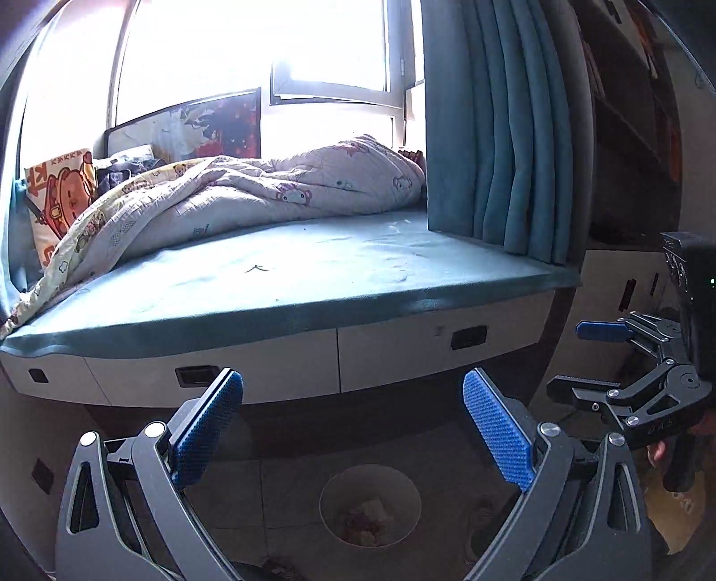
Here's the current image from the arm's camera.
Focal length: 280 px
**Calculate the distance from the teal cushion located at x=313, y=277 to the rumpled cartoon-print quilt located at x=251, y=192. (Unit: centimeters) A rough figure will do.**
My estimate is 49 cm.

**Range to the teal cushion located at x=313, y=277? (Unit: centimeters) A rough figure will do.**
It's 40 cm away.

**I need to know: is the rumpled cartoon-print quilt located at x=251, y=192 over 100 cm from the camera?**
no

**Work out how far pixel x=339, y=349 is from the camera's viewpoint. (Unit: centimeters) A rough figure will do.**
Its depth is about 40 cm.

